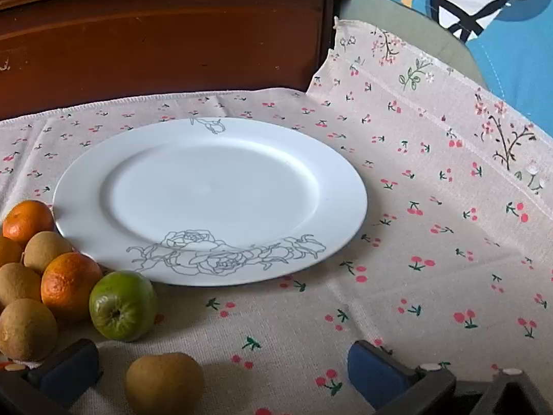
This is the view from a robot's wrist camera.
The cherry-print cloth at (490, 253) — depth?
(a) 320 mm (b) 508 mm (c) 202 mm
c
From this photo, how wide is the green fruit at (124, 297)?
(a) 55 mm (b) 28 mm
b
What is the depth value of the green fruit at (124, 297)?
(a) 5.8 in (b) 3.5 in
a
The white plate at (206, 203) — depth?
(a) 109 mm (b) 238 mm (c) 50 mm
b
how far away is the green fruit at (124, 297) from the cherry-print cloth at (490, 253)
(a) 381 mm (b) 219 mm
b
